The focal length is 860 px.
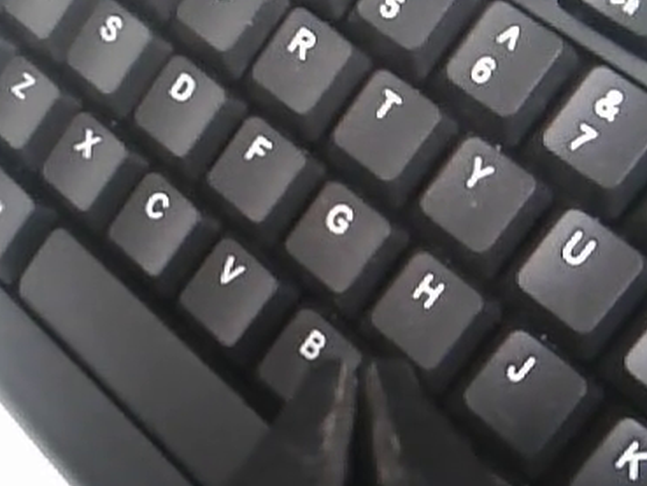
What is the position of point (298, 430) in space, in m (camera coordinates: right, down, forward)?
(-0.003, 0.020, 0.094)

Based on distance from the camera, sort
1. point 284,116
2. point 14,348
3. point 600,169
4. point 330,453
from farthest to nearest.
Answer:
point 14,348 > point 284,116 > point 600,169 > point 330,453

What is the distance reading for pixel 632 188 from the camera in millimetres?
126

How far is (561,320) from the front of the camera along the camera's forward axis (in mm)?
126

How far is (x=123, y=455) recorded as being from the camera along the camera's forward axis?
0.515 feet

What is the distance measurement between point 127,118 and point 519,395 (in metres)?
0.086

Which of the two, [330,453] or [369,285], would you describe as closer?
[330,453]

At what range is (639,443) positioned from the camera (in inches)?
4.78

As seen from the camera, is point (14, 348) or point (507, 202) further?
point (14, 348)

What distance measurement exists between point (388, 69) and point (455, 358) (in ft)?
0.160

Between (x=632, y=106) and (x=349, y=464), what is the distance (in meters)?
0.069

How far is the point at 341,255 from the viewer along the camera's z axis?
14.0cm

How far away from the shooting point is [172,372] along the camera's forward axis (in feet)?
0.494

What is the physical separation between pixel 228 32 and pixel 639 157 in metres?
0.072

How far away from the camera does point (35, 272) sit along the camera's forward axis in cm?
16.3

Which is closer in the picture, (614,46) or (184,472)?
(614,46)

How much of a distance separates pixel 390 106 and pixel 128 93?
50mm

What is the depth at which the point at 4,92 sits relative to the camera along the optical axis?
16.8cm

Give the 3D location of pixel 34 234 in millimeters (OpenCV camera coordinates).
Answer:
(-54, -2, 164)

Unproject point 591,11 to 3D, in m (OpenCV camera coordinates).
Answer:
(0.041, -0.035, 0.129)

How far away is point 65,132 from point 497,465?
9.7cm

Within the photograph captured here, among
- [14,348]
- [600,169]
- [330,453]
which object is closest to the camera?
[330,453]

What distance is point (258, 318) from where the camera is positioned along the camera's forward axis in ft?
0.474
